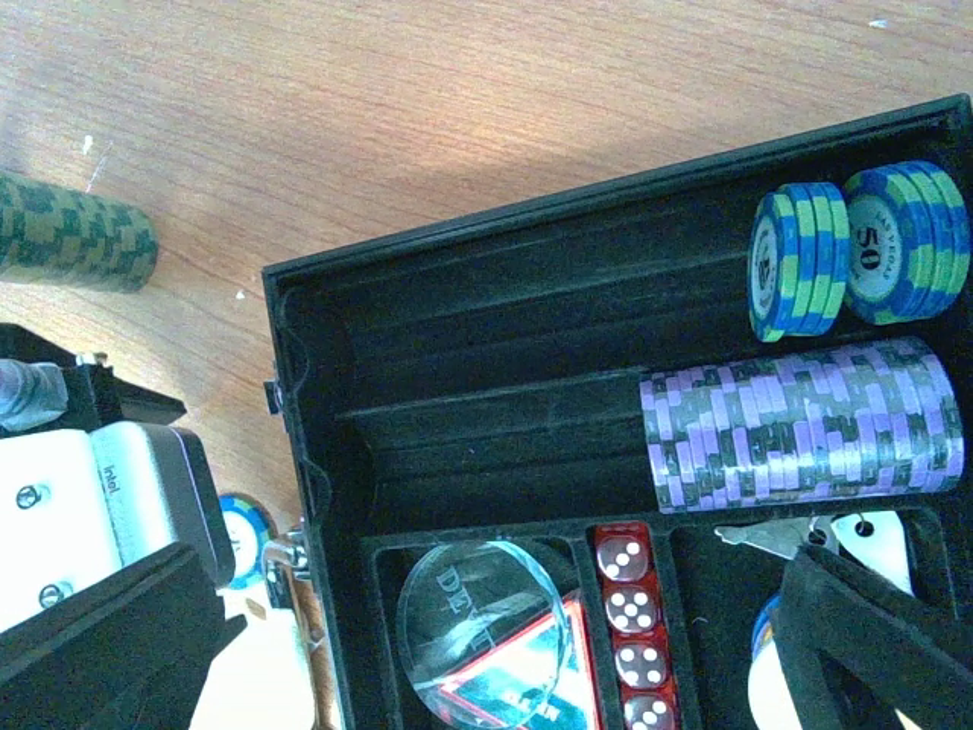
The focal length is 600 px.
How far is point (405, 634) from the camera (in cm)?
20.3
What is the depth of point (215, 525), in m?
0.142
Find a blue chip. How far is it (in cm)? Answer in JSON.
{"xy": [893, 257], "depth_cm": 14.7}
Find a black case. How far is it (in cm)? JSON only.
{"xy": [464, 358], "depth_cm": 20.7}
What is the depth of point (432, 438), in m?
0.210
